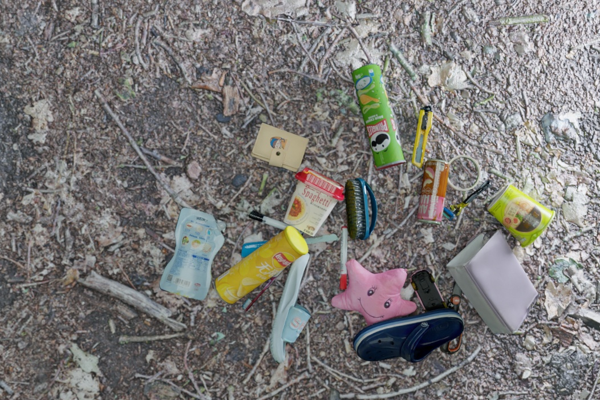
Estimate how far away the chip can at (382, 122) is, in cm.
120.3
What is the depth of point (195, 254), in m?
1.15
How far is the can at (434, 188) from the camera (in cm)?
121.7
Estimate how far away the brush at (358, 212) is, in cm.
120.2
